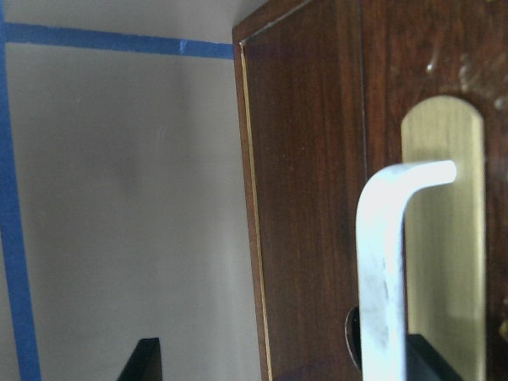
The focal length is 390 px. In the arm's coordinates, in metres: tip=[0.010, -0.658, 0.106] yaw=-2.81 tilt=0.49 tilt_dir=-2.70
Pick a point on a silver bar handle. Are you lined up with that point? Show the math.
Silver bar handle: at (380, 279)
Going straight down, the gripper lands at: (188, 284)
Error right in the picture ≈ 0.010 m
Error up in the picture ≈ 0.036 m
Picture right, in the arm's axes = (cos(yaw), sin(yaw)) = (cos(-2.81), sin(-2.81)) = (-0.946, -0.326)
Picture up, in the arm's axes = (-sin(yaw), cos(yaw)) = (0.326, -0.946)
Move = error right × picture right + error up × picture up = 0.010 × (-0.946, -0.326) + 0.036 × (0.326, -0.946) = (0.002, -0.037) m
Target = tip + move = (0.010, -0.658) + (0.002, -0.037) = (0.012, -0.695) m
Length of the move = √(0.002² + (-0.037)²) = 0.037 m
Lined up (within 0.02 m)? 0.037 ≥ 0.02, so no
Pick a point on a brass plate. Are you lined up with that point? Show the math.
Brass plate: at (444, 253)
Going straight down, the gripper lands at: (188, 284)
Error right in the picture ≈ 0.039 m
Error up in the picture ≈ 0.040 m
Picture right, in the arm's axes = (cos(yaw), sin(yaw)) = (cos(-2.81), sin(-2.81)) = (-0.946, -0.326)
Picture up, in the arm's axes = (-sin(yaw), cos(yaw)) = (0.326, -0.946)
Move = error right × picture right + error up × picture up = 0.039 × (-0.946, -0.326) + 0.040 × (0.326, -0.946) = (-0.024, -0.051) m
Target = tip + move = (0.010, -0.658) + (-0.024, -0.051) = (-0.014, -0.709) m
Length of the move = √((-0.024)² + (-0.051)²) = 0.056 m
Lined up (within 0.02 m)? 0.056 ≥ 0.02, so no
